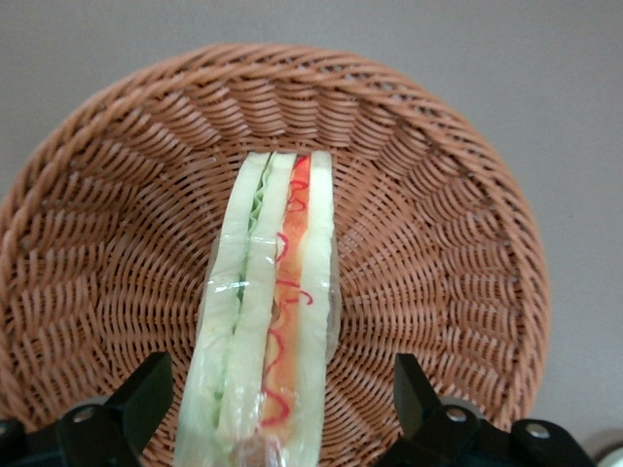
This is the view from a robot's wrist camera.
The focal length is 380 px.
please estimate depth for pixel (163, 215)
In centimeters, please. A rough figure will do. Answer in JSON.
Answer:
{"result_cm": 22}
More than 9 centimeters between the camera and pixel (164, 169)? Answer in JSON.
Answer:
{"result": true}
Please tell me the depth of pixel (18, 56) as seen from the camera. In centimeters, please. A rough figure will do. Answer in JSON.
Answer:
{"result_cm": 21}
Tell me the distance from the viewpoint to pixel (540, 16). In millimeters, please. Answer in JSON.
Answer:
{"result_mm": 230}
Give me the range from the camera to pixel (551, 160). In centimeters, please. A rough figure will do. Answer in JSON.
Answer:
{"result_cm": 24}
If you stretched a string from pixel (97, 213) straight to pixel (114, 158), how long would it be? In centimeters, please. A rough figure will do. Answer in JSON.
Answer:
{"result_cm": 4}
